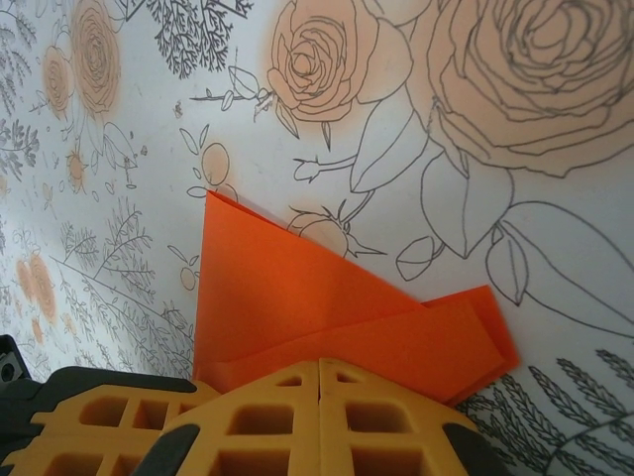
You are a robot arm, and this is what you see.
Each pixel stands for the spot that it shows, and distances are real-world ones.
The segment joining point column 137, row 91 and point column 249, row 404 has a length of 10.5cm.
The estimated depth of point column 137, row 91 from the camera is 12.6cm.
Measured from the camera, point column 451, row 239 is 6.8cm away.
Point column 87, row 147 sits 15.9cm from the camera.
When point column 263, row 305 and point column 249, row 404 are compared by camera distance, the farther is point column 263, row 305.
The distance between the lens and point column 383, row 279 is 7.8cm.
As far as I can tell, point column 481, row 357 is 6.7cm from the camera.
